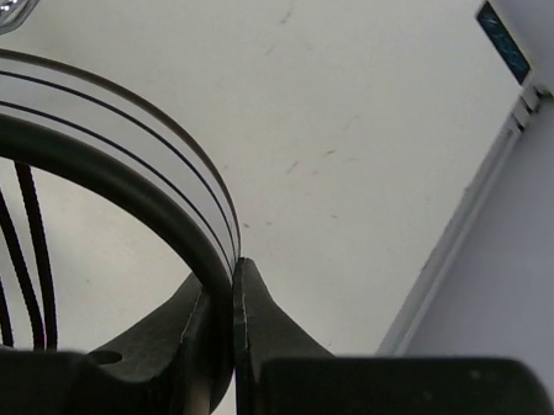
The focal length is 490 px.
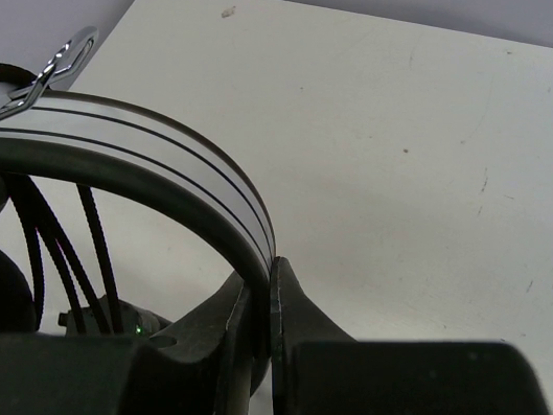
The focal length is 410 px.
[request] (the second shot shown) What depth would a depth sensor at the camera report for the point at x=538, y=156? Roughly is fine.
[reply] About 51 centimeters from the camera.
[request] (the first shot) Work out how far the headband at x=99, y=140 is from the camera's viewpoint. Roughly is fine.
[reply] It's roughly 10 centimeters from the lens.
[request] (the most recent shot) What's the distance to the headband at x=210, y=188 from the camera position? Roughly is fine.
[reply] Depth: 11 centimeters.
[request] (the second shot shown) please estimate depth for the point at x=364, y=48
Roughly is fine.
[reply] I'd estimate 66 centimeters.
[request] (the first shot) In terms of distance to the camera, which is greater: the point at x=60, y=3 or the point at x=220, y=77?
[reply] The more distant is the point at x=220, y=77.
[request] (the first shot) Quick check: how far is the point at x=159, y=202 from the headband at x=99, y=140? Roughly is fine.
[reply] Straight line: 2 centimeters.
